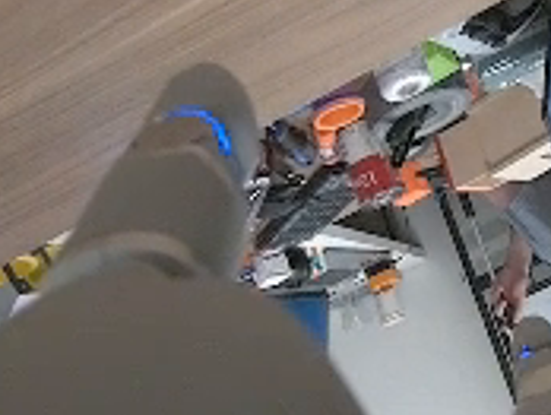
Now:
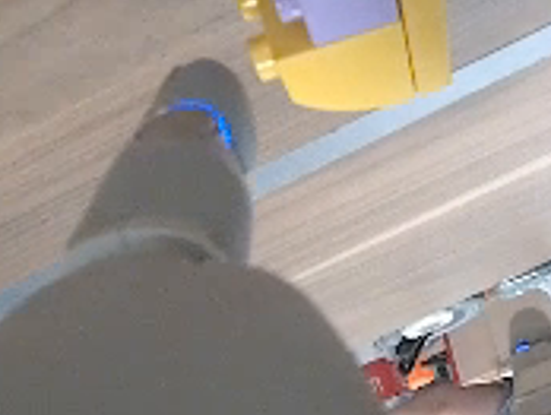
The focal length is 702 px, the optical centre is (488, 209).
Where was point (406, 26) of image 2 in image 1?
out of view
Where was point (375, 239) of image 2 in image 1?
out of view
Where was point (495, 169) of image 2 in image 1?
out of view
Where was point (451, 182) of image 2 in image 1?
out of view
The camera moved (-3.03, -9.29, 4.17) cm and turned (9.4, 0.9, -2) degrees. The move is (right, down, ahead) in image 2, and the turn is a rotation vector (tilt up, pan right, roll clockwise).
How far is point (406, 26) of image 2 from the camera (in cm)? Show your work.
Match in image 1: out of view, so can't triangulate
Depth ≈ 15.2 cm
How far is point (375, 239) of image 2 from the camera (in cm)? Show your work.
Match in image 1: out of view, so can't triangulate
Depth ≈ 34.1 cm
